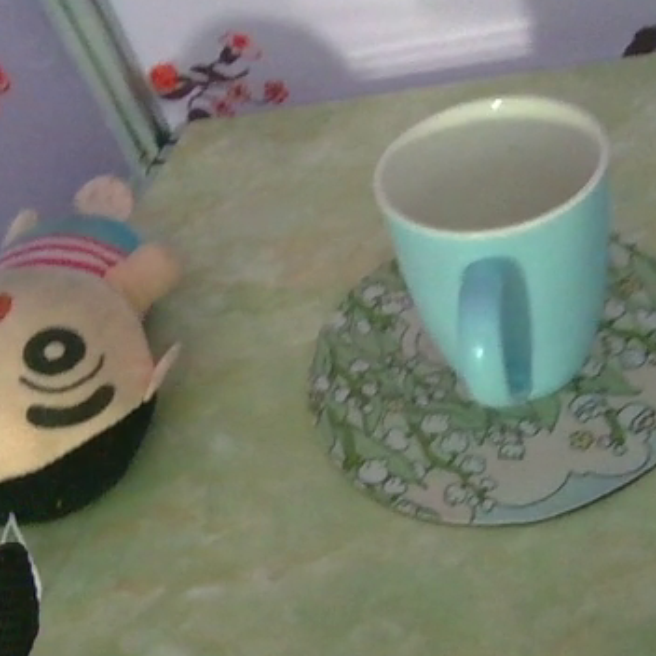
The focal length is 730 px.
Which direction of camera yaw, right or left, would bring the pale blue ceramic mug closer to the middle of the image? Right.
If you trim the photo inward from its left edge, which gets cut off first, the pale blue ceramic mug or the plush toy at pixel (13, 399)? The plush toy.
